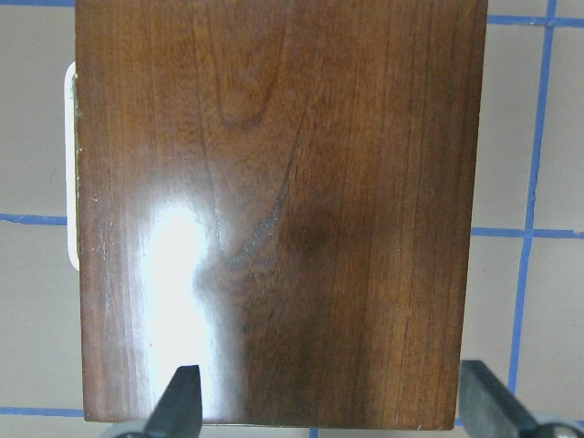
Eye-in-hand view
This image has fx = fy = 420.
| nearer item, pixel (x=81, y=423) vs pixel (x=242, y=160) | pixel (x=242, y=160) |
| pixel (x=36, y=136) depth value | 18.8 in |
| farther item, pixel (x=213, y=292) vs pixel (x=542, y=218) | pixel (x=542, y=218) |
| camera range to pixel (x=155, y=41) | 10.4 in |
| depth at pixel (x=265, y=124) | 10.6 in |
| pixel (x=155, y=41) to pixel (x=542, y=218) dist | 18.2 in |
